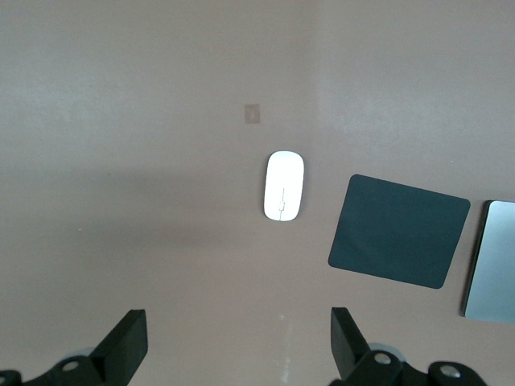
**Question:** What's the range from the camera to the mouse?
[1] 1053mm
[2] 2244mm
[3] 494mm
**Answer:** [3]

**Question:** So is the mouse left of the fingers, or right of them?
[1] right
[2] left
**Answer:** [1]

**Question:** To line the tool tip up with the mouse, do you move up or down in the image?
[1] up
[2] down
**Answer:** [1]

